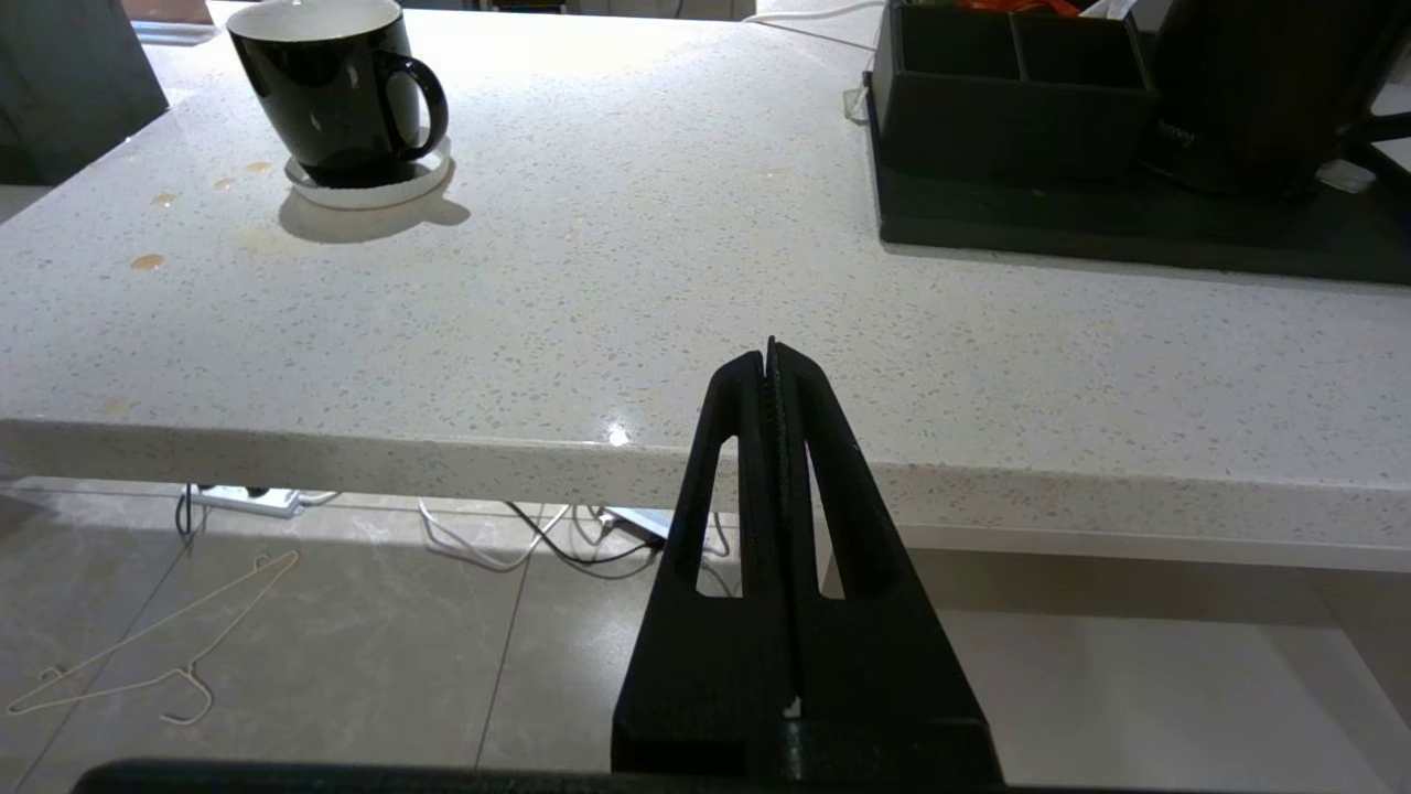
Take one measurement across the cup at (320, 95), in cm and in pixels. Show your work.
True size ≈ 8.7 cm
Opposite edges: (271, 121), (410, 50)
Apparent size = sqrt((410 - 271)^2 + (121 - 50)^2) = 156 px
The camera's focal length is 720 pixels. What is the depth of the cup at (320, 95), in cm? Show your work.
Depth = focal length * true size / apparent size = 720 * 8.7 / 156 = 40.2 cm
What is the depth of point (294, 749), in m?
1.018
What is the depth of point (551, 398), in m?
0.286
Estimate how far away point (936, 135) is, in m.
0.428
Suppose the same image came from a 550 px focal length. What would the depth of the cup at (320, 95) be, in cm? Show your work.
Depth = focal length * true size / apparent size = 550 * 8.7 / 156 = 30.7 cm
